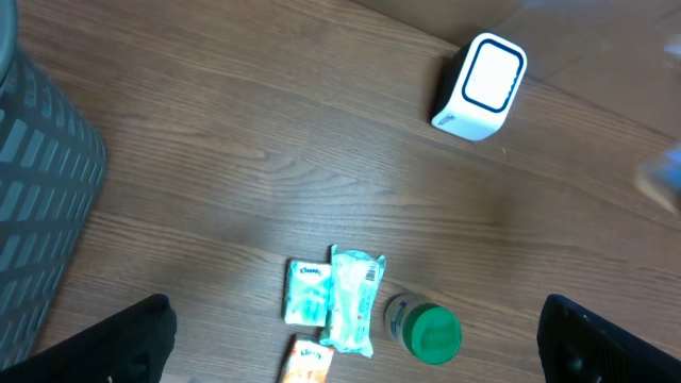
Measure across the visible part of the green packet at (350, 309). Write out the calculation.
Real span ≈ 12.3 cm
Opposite edges: (344, 351), (359, 251)
Span in the image = sqrt((359 - 344)^2 + (351 - 251)^2) = 101 px
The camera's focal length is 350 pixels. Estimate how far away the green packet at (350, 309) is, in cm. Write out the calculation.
Distance = focal length * real span / span in the image = 350 * 12.3 / 101 = 42.6 cm
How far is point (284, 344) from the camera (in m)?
0.432
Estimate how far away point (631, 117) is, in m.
0.617
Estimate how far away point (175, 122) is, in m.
0.424
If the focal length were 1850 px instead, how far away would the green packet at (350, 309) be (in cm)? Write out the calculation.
Distance = focal length * real span / span in the image = 1850 * 12.3 / 101 = 225.3 cm
